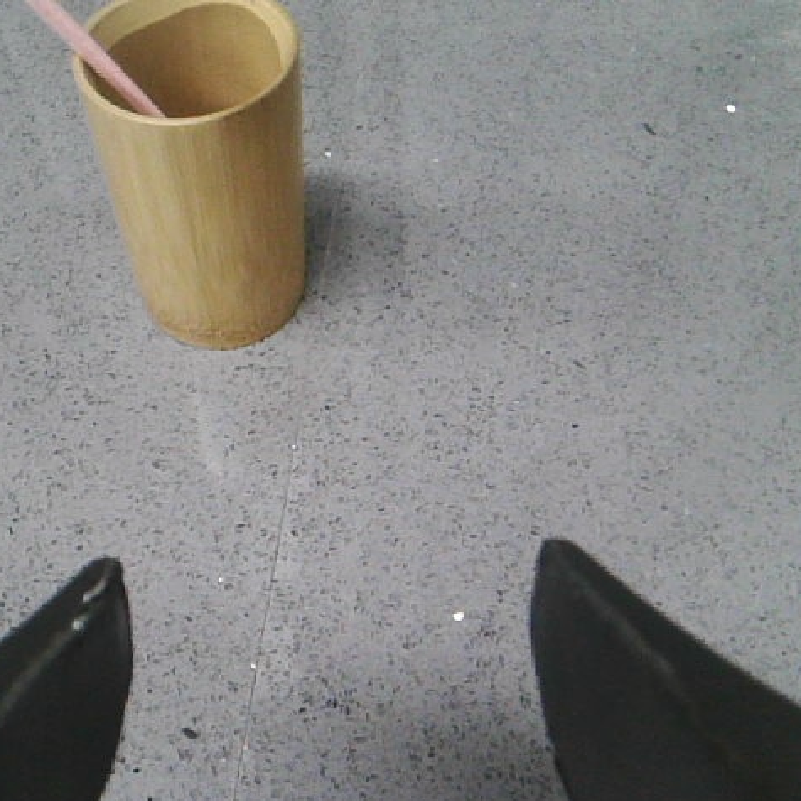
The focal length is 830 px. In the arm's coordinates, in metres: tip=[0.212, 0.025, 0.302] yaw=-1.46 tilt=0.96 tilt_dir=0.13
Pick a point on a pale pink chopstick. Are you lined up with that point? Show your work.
Pale pink chopstick: pixel (96, 58)
Where the gripper would land if lowered straight down: below the image
Offset right in the image ≈ -0.083 m
Offset up in the image ≈ 0.220 m
Image right, in the arm's axes = (cos(yaw), sin(yaw)) = (cos(-1.46), sin(-1.46)) = (0.111, -0.994)
Image up, in the arm's axes = (-sin(yaw), cos(yaw)) = (0.994, 0.111)
Move = offset right × image right + offset up × image up = -0.083 × (0.111, -0.994) + 0.220 × (0.994, 0.111) = (0.209, 0.107) m
Goal = tip + move = (0.212, 0.025) + (0.209, 0.107) = (0.421, 0.132) m
Distance to move = √(0.209² + 0.107²) = 0.235 m
Lined up (within 0.02 m)? 0.235 ≥ 0.02, so no
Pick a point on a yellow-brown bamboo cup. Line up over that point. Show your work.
Yellow-brown bamboo cup: pixel (204, 176)
Where the gripper would land if lowered straight down: below the image
Offset right in the image ≈ -0.048 m
Offset up in the image ≈ 0.187 m
Image right, in the arm's axes = (cos(yaw), sin(yaw)) = (cos(-1.46), sin(-1.46)) = (0.111, -0.994)
Image up, in the arm's axes = (-sin(yaw), cos(yaw)) = (0.994, 0.111)
Move = offset right × image right + offset up × image up = -0.048 × (0.111, -0.994) + 0.187 × (0.994, 0.111) = (0.181, 0.068) m
Goal = tip + move = (0.212, 0.025) + (0.181, 0.068) = (0.393, 0.093) m
Distance to move = √(0.181² + 0.068²) = 0.193 m
Lined up already (within 0.02 m)? 0.193 ≥ 0.02, so no
